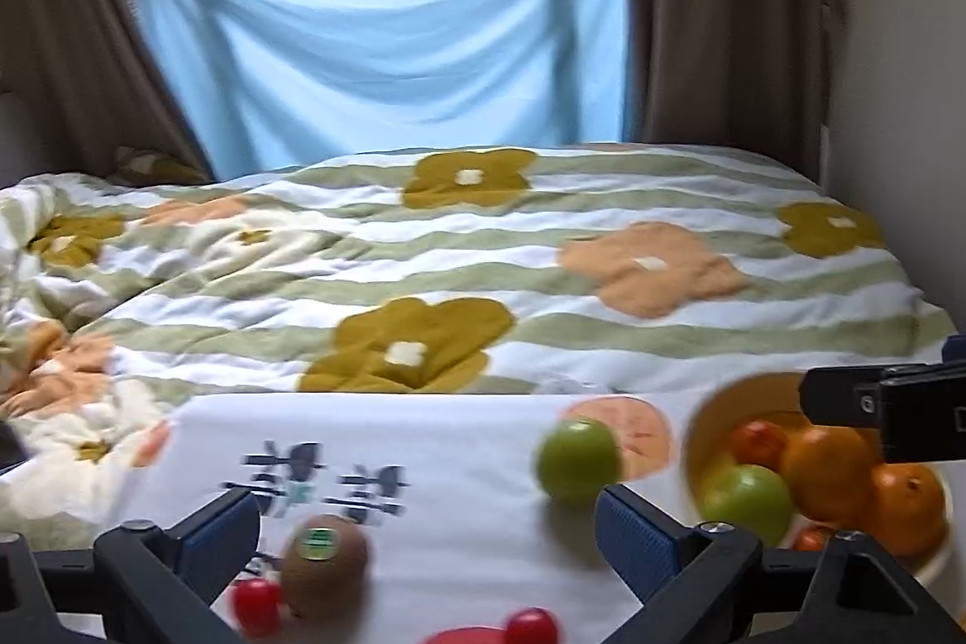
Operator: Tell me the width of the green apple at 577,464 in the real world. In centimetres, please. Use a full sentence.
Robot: The green apple at 577,464 measures 5.1 cm across.
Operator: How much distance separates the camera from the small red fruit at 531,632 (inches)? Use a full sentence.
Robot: Measured from the camera, the small red fruit at 531,632 is 11.3 in away.
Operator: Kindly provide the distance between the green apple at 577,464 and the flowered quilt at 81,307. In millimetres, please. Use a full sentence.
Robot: The distance of the green apple at 577,464 from the flowered quilt at 81,307 is about 994 mm.
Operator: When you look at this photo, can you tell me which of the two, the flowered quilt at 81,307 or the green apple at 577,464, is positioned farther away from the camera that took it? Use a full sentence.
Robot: Between the flowered quilt at 81,307 and the green apple at 577,464, the object deeper in the scene is the flowered quilt.
